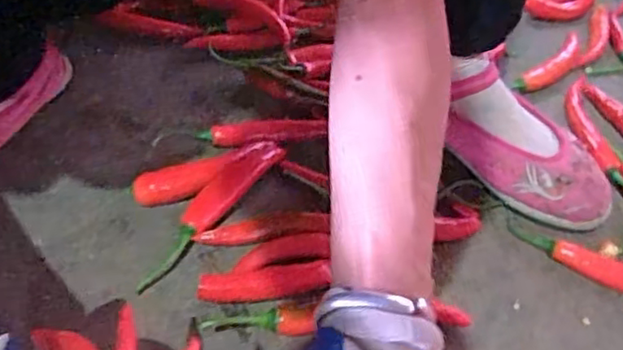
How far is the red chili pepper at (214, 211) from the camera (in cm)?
46.6
